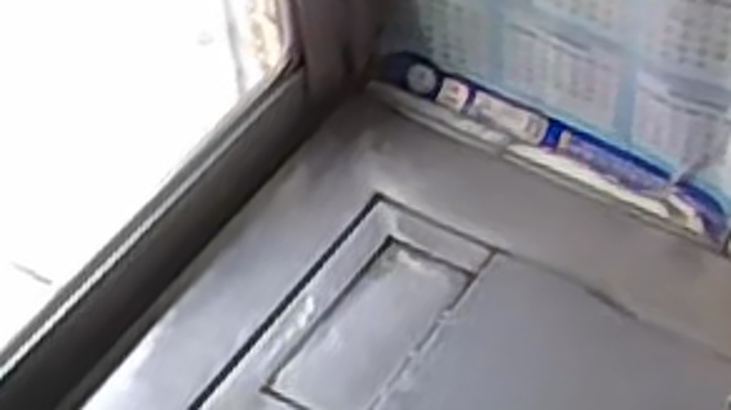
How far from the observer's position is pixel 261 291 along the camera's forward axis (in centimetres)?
108.6

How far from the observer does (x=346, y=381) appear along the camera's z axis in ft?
3.38

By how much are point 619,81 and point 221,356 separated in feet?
1.07

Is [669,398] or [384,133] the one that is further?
[384,133]

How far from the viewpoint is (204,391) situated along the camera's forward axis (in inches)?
40.89

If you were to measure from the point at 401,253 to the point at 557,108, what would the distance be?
16.2cm

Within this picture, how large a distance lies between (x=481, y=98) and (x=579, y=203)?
0.11m

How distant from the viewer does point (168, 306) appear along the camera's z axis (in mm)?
1101

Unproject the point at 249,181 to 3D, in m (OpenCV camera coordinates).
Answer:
(-0.083, -0.017, 1.150)

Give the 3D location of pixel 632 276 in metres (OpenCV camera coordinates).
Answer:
(0.185, 0.050, 1.087)

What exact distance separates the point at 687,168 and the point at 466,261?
16.7cm

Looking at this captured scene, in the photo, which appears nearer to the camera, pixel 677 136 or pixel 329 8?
pixel 677 136

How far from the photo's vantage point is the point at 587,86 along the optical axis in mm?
1107

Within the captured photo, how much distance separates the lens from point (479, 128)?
117.8 centimetres

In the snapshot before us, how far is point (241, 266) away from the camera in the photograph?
109.7 centimetres

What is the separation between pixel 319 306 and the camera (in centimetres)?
106.8

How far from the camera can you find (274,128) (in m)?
1.14

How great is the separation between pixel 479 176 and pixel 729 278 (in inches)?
7.79

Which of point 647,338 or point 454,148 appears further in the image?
point 454,148

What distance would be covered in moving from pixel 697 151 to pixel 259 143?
312 millimetres

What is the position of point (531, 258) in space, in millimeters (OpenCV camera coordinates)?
(116, 38, 1094)
